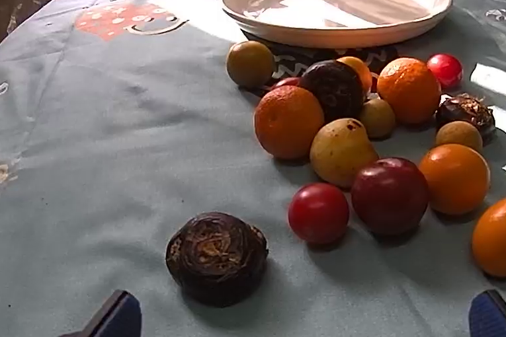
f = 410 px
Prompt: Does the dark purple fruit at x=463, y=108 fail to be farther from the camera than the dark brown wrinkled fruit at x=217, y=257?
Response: no

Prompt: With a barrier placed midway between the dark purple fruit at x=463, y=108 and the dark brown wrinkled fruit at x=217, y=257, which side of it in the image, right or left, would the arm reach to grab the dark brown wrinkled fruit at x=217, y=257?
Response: left

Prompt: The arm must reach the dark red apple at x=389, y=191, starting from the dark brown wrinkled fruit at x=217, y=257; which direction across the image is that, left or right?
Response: right

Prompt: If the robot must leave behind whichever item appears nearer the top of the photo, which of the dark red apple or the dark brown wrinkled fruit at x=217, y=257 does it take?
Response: the dark brown wrinkled fruit

